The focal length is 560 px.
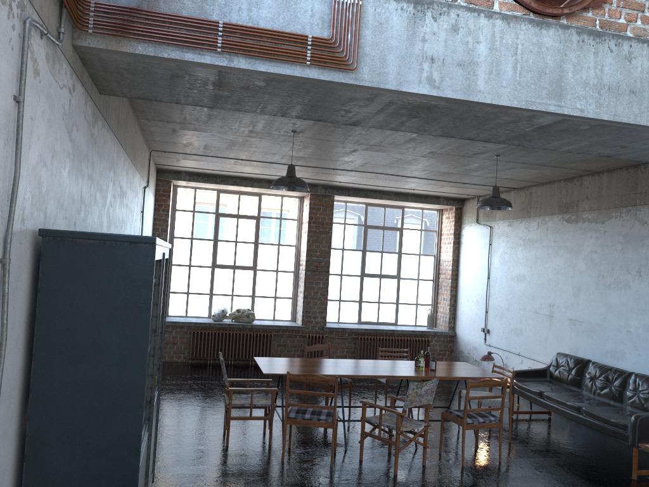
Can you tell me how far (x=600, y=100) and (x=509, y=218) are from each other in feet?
23.1

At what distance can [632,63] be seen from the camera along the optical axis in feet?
14.1

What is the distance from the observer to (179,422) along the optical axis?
24.3ft

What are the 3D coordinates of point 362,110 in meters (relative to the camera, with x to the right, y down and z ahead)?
(0.30, -1.04, 4.40)

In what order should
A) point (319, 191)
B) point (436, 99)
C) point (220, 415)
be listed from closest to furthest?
point (436, 99), point (220, 415), point (319, 191)

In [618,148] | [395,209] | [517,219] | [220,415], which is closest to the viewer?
[618,148]

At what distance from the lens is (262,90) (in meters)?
4.06

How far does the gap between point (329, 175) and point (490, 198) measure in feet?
12.3

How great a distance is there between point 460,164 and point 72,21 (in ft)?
21.6

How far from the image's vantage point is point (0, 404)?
2.52 meters

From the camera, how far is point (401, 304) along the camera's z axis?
13.5 meters

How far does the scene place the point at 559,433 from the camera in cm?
804

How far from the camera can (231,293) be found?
12567 millimetres

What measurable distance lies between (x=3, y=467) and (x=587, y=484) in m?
5.78

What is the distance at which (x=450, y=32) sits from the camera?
394cm

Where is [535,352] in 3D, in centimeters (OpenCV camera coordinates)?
(372, 192, 993)

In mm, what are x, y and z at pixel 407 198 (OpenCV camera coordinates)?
(1863, -1006, 12660)

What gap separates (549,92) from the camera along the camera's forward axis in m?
4.11

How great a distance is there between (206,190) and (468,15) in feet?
30.4

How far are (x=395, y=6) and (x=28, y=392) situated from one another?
10.8ft

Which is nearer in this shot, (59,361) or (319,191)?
(59,361)

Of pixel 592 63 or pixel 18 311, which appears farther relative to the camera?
pixel 592 63

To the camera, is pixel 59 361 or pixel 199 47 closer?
pixel 59 361
